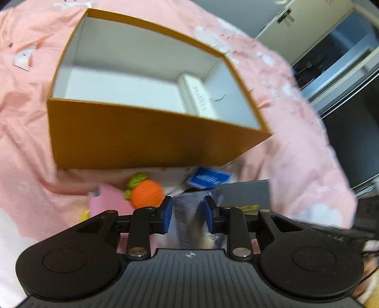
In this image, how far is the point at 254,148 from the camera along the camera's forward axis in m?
0.32

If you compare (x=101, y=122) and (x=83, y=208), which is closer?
(x=101, y=122)

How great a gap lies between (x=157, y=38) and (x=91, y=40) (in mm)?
119

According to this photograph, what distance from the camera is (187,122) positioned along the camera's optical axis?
16.4cm

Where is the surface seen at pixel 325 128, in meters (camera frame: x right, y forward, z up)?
(1.518, 1.542, 0.327)

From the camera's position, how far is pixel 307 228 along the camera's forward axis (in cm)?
6.6

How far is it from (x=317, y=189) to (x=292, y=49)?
235.3 centimetres

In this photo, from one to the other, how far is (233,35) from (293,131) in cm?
73.3

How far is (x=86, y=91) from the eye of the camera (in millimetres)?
233

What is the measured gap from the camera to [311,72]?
3003 millimetres

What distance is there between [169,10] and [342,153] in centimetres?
187.5

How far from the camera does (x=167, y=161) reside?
0.23 meters

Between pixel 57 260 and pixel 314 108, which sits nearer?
pixel 57 260

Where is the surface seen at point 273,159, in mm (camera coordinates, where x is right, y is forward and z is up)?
(158, 308, -3)

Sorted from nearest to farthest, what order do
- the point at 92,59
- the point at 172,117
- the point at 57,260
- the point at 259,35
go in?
1. the point at 57,260
2. the point at 172,117
3. the point at 92,59
4. the point at 259,35

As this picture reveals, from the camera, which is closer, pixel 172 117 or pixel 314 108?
pixel 172 117

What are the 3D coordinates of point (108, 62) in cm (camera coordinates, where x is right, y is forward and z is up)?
(-15.3, 27.0, 17.9)

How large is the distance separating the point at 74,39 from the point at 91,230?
22.5 centimetres

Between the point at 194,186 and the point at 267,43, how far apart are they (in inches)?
87.55

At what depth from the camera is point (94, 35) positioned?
0.21 m

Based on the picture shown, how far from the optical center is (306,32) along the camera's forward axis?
143.1cm

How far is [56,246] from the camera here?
50 millimetres

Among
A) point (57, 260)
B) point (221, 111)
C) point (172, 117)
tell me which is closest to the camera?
point (57, 260)
